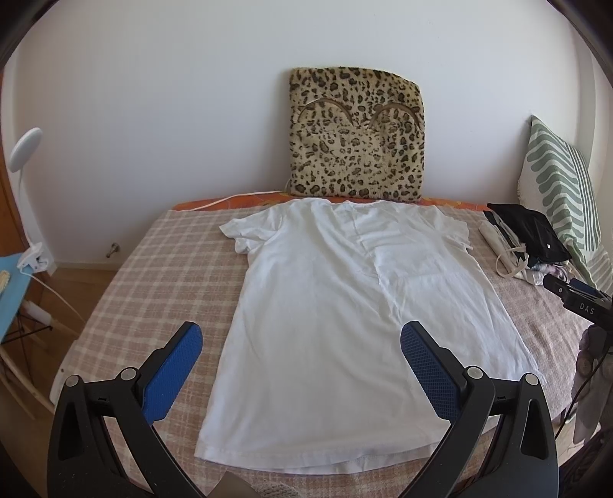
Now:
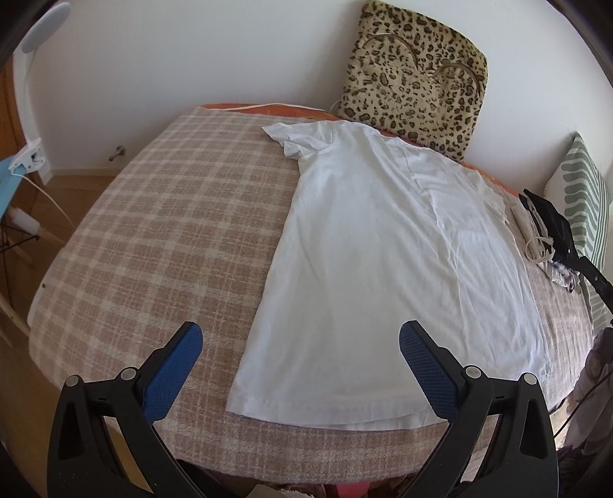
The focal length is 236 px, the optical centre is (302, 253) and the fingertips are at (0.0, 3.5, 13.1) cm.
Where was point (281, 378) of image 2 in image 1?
[232, 434]
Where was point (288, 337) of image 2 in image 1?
[236, 404]
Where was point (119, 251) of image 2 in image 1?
[118, 347]
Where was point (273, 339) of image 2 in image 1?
[226, 406]
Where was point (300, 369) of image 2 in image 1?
[247, 427]
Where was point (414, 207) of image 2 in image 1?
[354, 273]
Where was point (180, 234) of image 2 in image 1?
[159, 333]
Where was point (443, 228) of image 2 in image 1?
[388, 284]
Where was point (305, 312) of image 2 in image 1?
[249, 385]
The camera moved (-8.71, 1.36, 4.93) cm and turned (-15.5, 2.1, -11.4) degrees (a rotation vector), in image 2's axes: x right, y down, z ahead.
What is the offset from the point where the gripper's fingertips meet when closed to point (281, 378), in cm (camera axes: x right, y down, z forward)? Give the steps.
In image 1: (232, 434)
Lens distortion: too large to triangulate
Estimated depth ≈ 15.7 cm
Right of the camera ≈ -1.6 cm
Down from the camera ≈ 9.3 cm
From the fingertips = (right, down, depth) - fingertips = (-1.6, 9.3, 15.7) - (0.0, 3.5, 13.1) = (-1.6, 5.8, 2.6) cm
Between the fingers? no
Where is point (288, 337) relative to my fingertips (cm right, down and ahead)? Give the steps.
In image 1: (236, 404)
Lens distortion: too large to triangulate
Estimated depth ≈ 17.8 cm
Right of the camera ≈ -1.1 cm
Down from the camera ≈ 6.6 cm
From the fingertips = (right, down, depth) - fingertips = (-1.1, 6.6, 17.8) - (0.0, 3.5, 13.1) = (-1.1, 3.1, 4.7) cm
Between the fingers? no
